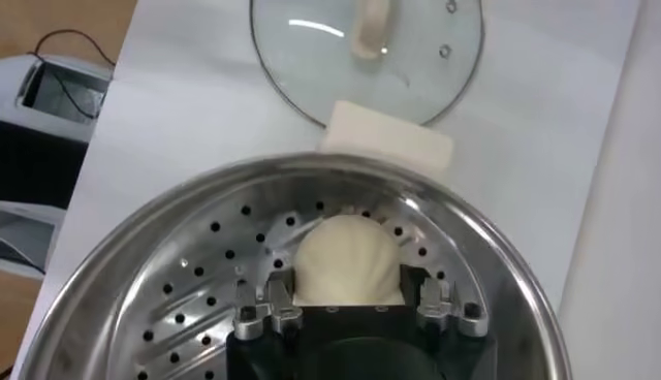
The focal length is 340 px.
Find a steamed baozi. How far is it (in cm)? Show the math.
Pixel: (344, 258)
Edge pixels: (294, 260), (400, 260)
Span in pixels = 400 − 294 = 106 px
Actual span ≈ 7.1 cm
Distance = focal length × actual span / span in pixels = 340 × 7.1 / 106 = 22.8 cm
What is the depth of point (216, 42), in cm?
38.9
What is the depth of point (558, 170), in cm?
42.1
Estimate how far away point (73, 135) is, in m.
0.807
